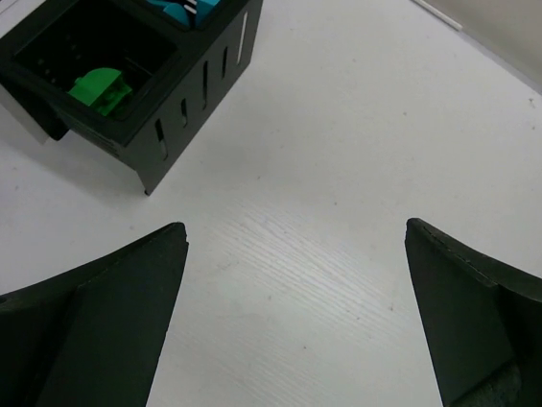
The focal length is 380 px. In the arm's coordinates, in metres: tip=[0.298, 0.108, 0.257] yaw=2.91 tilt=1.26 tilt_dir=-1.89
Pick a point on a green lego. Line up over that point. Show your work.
Green lego: at (101, 89)
Spot straight below the gripper: (238, 287)
Gap right in the image: about -0.124 m
Gap up in the image: about 0.137 m
Image right, in the arm's axes = (cos(yaw), sin(yaw)) = (cos(2.91), sin(2.91)) = (-0.973, 0.230)
Image up, in the arm's axes = (-sin(yaw), cos(yaw)) = (-0.230, -0.973)
Move = gap right * image right + gap up * image up = -0.124 * (-0.973, 0.230) + 0.137 * (-0.230, -0.973) = (0.089, -0.162) m
Goal = tip + move = (0.298, 0.108) + (0.089, -0.162) = (0.387, -0.054) m
Length of the move = sqrt(0.089^2 + (-0.162)^2) = 0.185 m
Lined up before moving (within 0.02 m)? 0.185 >= 0.02, so no
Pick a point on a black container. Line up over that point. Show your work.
Black container: at (197, 72)
Spot straight below the gripper: (238, 287)
Gap right in the image: about -0.052 m
Gap up in the image: about 0.147 m
Image right, in the arm's axes = (cos(yaw), sin(yaw)) = (cos(2.91), sin(2.91)) = (-0.973, 0.230)
Image up, in the arm's axes = (-sin(yaw), cos(yaw)) = (-0.230, -0.973)
Move = gap right * image right + gap up * image up = -0.052 * (-0.973, 0.230) + 0.147 * (-0.230, -0.973) = (0.017, -0.155) m
Goal = tip + move = (0.298, 0.108) + (0.017, -0.155) = (0.315, -0.047) m
Length of the move = sqrt(0.017^2 + (-0.155)^2) = 0.156 m
Lined up before moving (within 0.02 m)? 0.156 >= 0.02, so no
